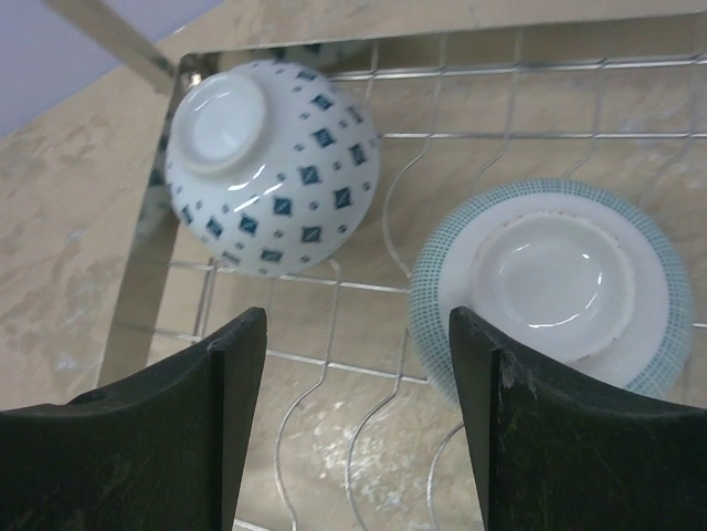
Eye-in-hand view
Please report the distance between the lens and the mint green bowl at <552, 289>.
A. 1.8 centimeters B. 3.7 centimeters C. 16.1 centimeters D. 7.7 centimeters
C
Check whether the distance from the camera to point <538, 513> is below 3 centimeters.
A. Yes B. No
B
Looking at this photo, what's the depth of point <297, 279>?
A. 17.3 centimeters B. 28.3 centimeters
B
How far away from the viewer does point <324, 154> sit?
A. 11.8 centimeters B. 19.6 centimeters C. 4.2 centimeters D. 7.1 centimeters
B
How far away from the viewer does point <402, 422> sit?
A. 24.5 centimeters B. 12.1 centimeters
A
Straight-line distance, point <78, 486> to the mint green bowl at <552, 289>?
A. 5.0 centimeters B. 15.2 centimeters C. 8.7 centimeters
B
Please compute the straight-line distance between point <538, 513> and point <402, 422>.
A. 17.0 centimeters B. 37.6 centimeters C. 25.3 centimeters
A
